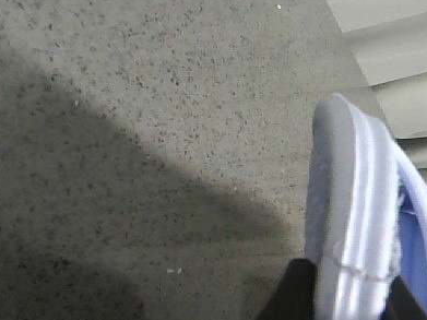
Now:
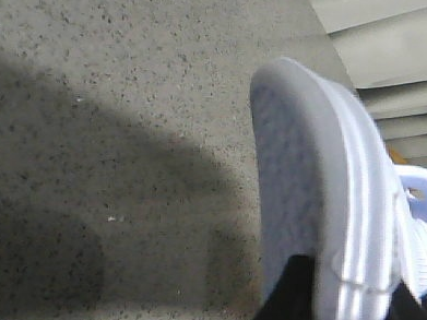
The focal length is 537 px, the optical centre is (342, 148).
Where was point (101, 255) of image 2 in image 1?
[159, 306]
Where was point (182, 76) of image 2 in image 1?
[238, 133]
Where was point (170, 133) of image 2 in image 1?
[225, 187]
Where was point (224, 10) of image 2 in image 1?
[277, 68]
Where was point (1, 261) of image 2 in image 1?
[73, 312]
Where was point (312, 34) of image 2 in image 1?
[356, 87]
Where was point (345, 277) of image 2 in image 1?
moved
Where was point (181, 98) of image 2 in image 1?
[236, 153]
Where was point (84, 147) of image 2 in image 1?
[150, 202]
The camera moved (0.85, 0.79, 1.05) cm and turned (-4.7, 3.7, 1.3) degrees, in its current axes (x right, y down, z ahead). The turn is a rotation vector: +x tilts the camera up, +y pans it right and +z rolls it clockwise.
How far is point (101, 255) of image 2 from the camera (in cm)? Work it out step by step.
In image 1: (159, 306)
Lens distortion: small
Corrected for the turn = (159, 306) rotated by (4.7, -3.7, -1.3) degrees = (127, 267)
Parallax in x = 127 − 101 = 26 px
Pixels from centre = 127 − 342 = -215 px
Depth = (focal length × move right − pixels from centre × move ahead) ÷ parallax = (537 × 0.85 − (-215) × 1.05) ÷ 26 = (456.45 − (-225.75)) ÷ 26 = 682.2 ÷ 26 = 26.2 cm
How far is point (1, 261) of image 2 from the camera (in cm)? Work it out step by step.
In image 1: (73, 312)
Lens distortion: too large to triangulate
Estimated depth ≈ 21.2 cm
